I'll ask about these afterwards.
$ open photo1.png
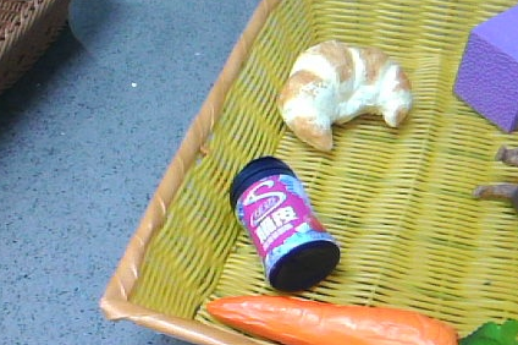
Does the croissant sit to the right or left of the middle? right
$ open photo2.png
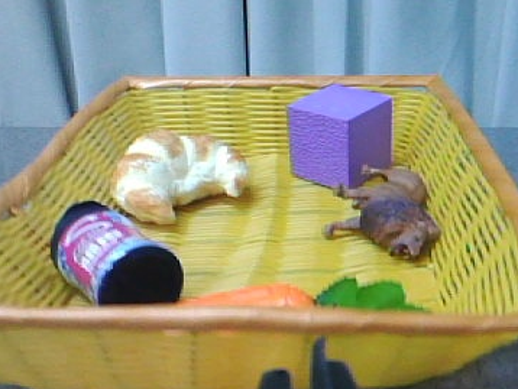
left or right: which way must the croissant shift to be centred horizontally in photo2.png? right
